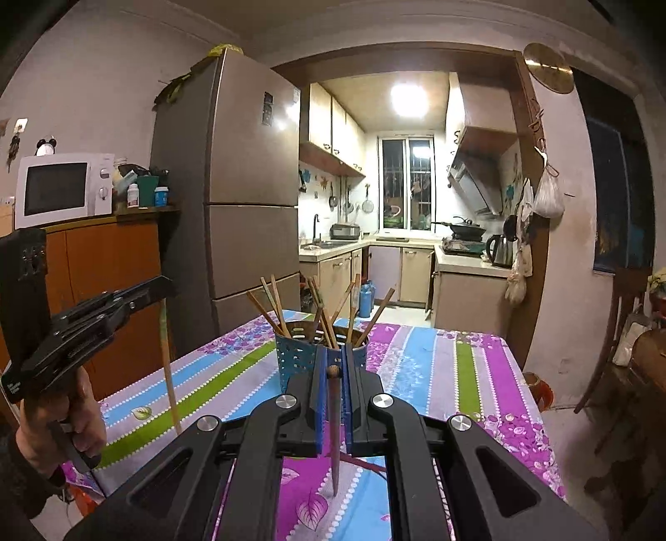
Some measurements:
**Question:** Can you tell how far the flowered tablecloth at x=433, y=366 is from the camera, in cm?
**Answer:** That's 51.0 cm.

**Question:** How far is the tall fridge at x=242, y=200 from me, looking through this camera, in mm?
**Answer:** I'd say 919 mm.

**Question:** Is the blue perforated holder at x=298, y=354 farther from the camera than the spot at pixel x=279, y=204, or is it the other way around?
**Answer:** Looks like the spot at pixel x=279, y=204.

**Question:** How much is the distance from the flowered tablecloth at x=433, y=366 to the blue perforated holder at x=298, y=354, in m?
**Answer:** About 0.320 m, straight-line.

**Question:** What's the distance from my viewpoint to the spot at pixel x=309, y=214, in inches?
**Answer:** The spot at pixel x=309, y=214 sits about 105.8 in away.

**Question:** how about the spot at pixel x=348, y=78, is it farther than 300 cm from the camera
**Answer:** no

